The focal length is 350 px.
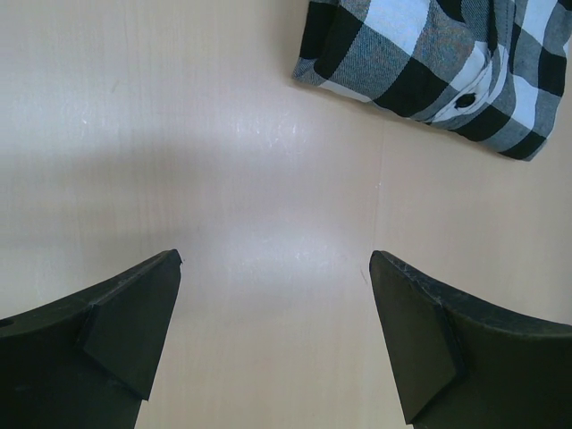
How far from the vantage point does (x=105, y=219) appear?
209 mm

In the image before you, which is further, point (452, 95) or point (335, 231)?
point (335, 231)

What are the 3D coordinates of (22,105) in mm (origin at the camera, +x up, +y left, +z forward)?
(60, 141, 183)

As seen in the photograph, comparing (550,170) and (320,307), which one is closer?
(320,307)

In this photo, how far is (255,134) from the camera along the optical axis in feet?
0.783

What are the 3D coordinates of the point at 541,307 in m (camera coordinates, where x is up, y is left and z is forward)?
(-0.109, -0.312, 0.427)

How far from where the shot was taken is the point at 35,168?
0.624ft

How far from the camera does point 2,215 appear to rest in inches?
7.39

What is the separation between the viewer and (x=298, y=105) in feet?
0.814

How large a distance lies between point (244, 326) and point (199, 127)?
0.479 feet

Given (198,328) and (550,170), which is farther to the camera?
(550,170)

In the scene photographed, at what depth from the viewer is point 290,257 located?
266 millimetres

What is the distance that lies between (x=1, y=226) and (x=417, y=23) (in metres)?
0.260

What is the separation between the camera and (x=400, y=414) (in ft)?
1.162

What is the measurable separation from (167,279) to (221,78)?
0.472 ft

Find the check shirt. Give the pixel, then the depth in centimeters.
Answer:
(429, 63), 21.4 centimeters

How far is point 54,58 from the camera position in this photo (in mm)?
186

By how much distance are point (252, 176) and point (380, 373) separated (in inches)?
8.89
